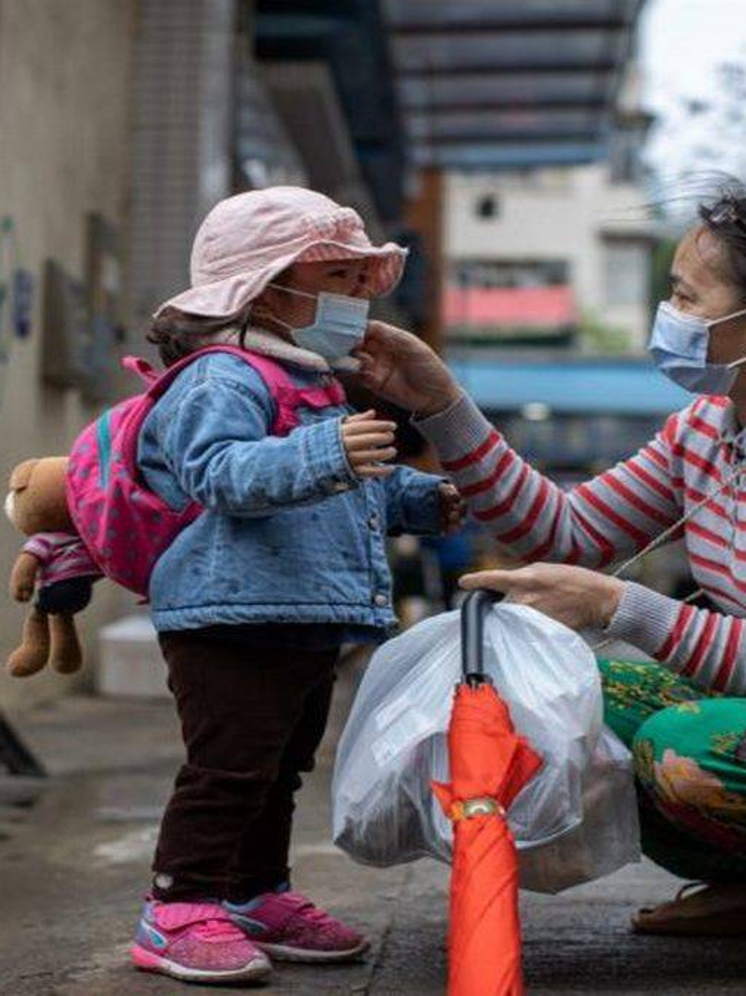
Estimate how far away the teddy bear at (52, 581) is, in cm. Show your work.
Edge pixels: (52, 457), (56, 674)
Physical size: about 35.2 cm
Apparent size = sqrt((56 - 52)^2 + (674 - 457)^2) = 217 px
Focal length: about 2000 px
Depth = focal length * physical size / apparent size = 2000 * 35.2 / 217 = 324.4 cm
